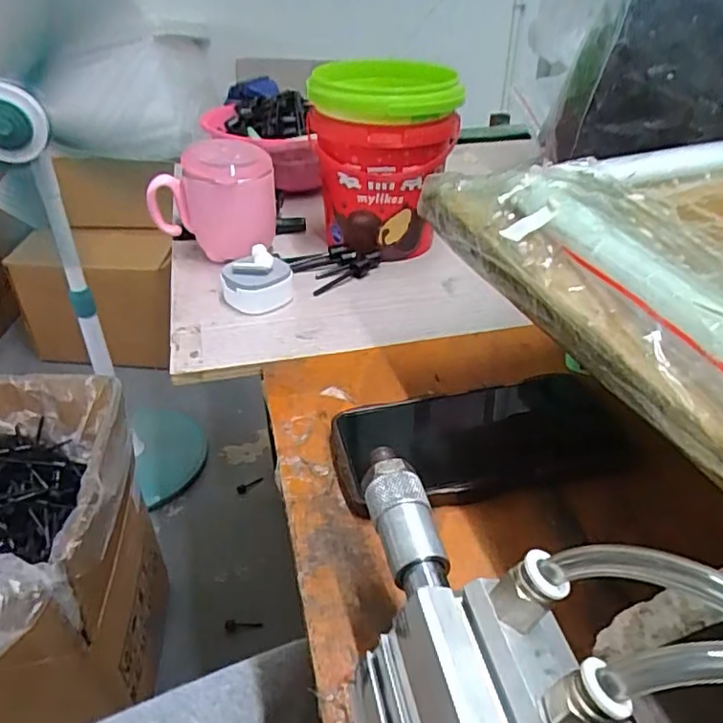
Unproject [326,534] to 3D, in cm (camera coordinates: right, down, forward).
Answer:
(-1.8, 8.9, 31.0)

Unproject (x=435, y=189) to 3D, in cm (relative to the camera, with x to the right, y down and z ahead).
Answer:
(4.3, -10.1, 35.1)

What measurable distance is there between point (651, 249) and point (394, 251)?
1.099ft

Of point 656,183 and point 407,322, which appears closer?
point 656,183

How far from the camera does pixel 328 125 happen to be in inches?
20.02

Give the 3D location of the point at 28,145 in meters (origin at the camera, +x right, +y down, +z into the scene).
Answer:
(-0.477, -0.308, 0.856)

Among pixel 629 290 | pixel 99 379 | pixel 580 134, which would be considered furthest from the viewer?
pixel 99 379

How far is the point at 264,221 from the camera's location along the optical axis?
0.549 meters

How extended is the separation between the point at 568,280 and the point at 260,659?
35.7cm

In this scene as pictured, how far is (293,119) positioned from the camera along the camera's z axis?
0.689m

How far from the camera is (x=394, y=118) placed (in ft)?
1.576

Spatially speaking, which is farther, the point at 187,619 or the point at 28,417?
the point at 187,619

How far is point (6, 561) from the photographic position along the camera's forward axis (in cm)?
60.8

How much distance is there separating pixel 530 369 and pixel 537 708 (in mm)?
286

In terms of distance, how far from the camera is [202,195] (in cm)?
52.4

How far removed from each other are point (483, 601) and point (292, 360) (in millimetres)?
286

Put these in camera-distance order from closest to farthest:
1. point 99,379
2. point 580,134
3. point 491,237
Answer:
point 491,237
point 580,134
point 99,379

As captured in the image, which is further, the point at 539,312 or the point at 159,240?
the point at 159,240

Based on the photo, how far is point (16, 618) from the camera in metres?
0.565

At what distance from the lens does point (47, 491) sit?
2.679 ft

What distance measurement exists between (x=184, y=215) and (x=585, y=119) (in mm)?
346

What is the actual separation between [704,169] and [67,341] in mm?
1596

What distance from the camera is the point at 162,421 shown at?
1.418 m
